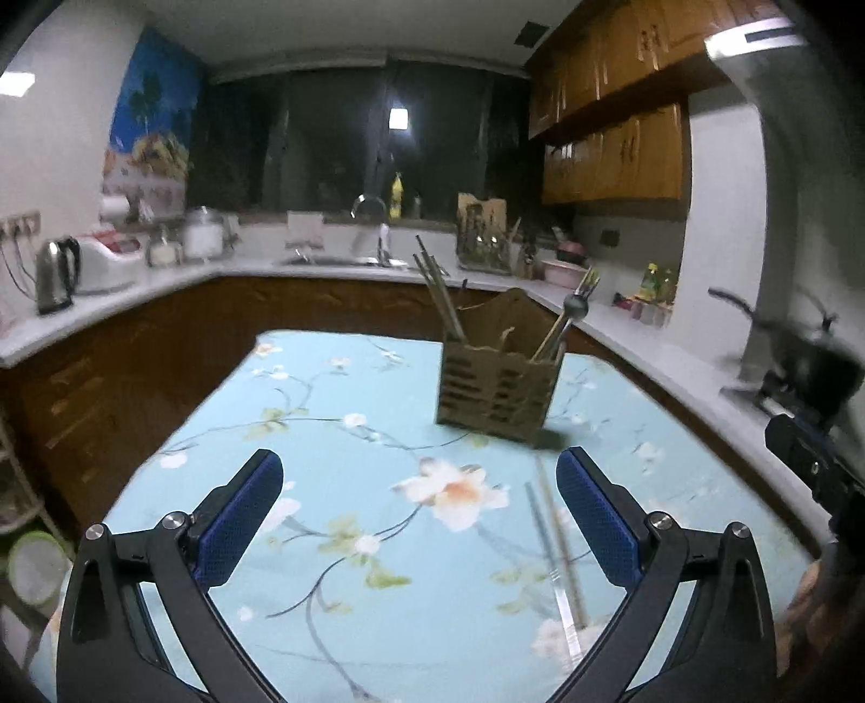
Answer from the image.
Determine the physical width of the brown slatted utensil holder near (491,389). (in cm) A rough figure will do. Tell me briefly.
The estimated width of the brown slatted utensil holder near (491,389) is 14 cm.
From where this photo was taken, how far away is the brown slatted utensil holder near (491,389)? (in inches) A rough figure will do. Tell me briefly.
The depth of the brown slatted utensil holder near (491,389) is 16 in.
